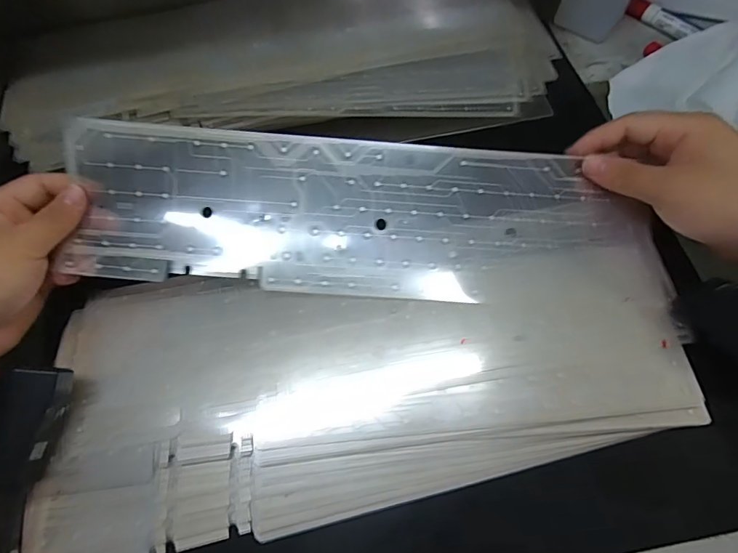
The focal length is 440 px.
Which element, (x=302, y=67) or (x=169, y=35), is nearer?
(x=302, y=67)

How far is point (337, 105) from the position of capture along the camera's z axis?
0.347 meters

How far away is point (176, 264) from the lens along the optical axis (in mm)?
303

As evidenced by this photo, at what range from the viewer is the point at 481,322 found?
0.973 ft

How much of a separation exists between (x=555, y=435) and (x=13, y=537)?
0.333 metres

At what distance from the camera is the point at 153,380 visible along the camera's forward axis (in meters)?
0.288

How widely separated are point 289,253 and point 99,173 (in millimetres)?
145

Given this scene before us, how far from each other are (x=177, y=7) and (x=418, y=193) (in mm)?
354

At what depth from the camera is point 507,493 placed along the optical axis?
0.264 meters

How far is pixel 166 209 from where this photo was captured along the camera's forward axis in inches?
12.14

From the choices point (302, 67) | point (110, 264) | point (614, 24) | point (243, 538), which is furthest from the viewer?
point (614, 24)

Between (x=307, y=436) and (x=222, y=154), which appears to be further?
(x=222, y=154)

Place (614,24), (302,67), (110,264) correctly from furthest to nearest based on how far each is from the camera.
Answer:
(614,24) > (302,67) > (110,264)

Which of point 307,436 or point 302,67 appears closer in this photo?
point 307,436

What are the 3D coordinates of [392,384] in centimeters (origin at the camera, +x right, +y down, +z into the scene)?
(1.5, 7.0, 28.2)

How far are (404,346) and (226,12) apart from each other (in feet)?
1.338

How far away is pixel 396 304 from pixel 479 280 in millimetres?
61

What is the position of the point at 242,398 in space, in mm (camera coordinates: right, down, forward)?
(-82, 79, 280)

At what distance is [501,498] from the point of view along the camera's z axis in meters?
0.263

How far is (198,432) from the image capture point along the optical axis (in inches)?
10.80

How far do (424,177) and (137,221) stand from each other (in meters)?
0.209

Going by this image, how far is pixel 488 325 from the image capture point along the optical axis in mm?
295

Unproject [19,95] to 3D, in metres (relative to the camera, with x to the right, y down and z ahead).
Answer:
(-0.295, -0.153, 0.358)
